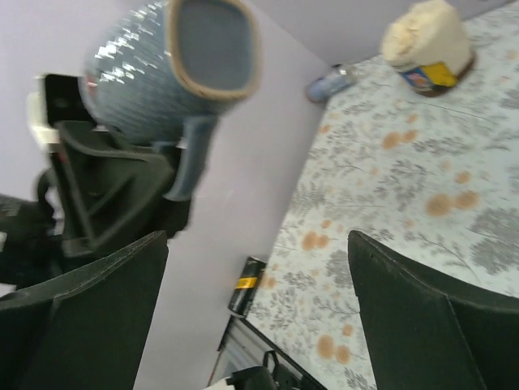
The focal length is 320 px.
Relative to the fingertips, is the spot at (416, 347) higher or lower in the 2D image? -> Lower.
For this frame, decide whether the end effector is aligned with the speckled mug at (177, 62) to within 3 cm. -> No.
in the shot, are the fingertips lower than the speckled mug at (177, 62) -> Yes.
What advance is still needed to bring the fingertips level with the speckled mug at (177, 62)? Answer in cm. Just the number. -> 3.2
